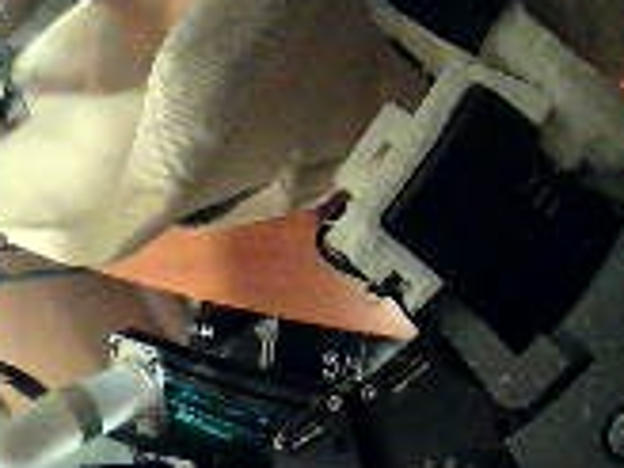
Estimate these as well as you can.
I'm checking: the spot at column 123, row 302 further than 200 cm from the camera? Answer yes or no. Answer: no
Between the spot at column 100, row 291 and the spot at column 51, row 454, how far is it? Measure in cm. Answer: around 142 cm
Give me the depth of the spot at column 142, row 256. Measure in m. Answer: around 0.36 m
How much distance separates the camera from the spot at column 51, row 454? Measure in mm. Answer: around 213 mm
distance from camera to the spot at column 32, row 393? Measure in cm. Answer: around 27 cm
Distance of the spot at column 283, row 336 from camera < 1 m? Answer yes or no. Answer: yes
